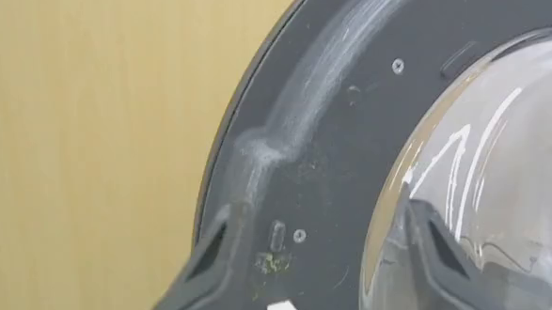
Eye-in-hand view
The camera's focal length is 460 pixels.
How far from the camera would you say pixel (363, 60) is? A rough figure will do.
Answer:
240 millimeters.
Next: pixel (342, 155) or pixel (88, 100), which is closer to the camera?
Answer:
Pixel (342, 155).
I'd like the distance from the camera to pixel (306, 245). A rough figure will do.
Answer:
253 millimeters.
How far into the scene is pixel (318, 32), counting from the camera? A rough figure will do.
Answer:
249 millimeters.
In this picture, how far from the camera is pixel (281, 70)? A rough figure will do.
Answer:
247 millimeters.
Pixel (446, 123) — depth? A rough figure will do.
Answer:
254 millimeters.
